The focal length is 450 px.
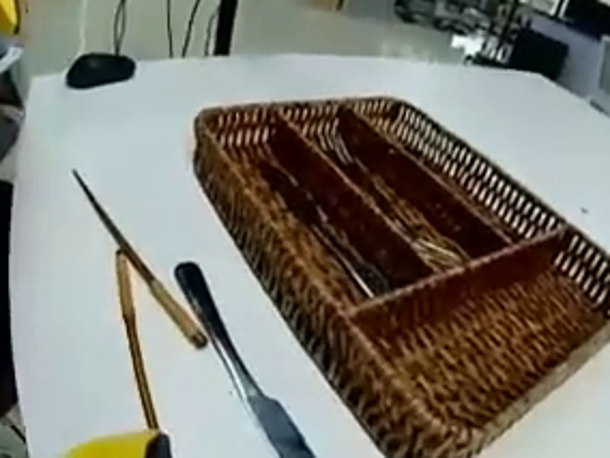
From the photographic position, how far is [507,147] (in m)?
0.599

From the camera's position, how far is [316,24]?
391.0 cm

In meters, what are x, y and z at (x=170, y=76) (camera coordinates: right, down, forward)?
(-0.196, -0.212, 0.599)

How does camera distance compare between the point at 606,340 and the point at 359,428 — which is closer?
the point at 359,428

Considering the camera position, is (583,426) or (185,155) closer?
(583,426)

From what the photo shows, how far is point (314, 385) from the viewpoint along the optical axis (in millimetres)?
261

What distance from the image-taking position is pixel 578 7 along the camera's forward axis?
346.8 cm

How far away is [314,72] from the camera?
70.0 centimetres

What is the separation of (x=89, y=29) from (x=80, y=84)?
9.277 ft

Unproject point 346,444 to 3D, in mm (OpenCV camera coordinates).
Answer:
(20, 120, 233)

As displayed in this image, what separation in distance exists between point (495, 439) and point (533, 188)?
0.378 m

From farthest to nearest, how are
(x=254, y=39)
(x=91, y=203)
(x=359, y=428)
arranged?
(x=254, y=39), (x=91, y=203), (x=359, y=428)

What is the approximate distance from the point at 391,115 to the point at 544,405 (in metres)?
0.368

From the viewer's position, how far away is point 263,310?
0.305m

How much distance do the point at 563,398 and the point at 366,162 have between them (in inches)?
11.59

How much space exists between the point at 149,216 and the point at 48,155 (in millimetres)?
158

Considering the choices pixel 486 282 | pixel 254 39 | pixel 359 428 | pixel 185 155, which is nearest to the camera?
pixel 359 428

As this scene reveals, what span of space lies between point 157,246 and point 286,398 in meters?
0.157

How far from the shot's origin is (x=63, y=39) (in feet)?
8.415

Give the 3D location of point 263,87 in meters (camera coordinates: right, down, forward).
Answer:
(-0.063, -0.195, 0.609)

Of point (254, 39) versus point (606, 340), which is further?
point (254, 39)

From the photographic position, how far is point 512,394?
10.22 inches

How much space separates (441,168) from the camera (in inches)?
18.62
